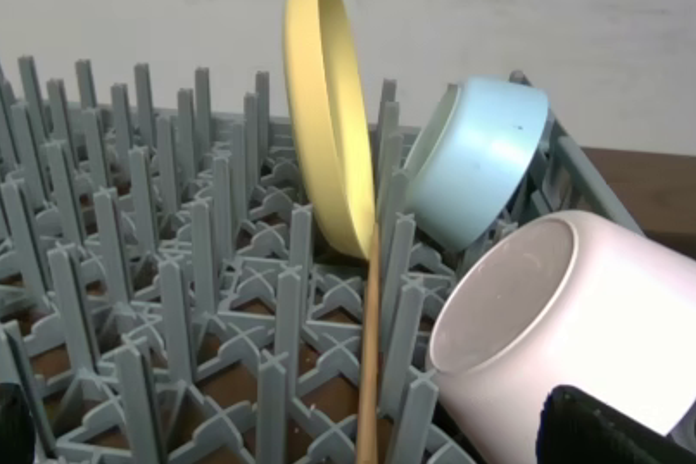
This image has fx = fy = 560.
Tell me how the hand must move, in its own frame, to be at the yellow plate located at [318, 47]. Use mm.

20 mm right; 27 mm up; 212 mm forward

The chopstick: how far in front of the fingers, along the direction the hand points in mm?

117 mm

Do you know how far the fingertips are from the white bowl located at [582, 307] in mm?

147 mm

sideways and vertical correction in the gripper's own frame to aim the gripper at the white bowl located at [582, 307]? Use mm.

107 mm right; 41 mm down

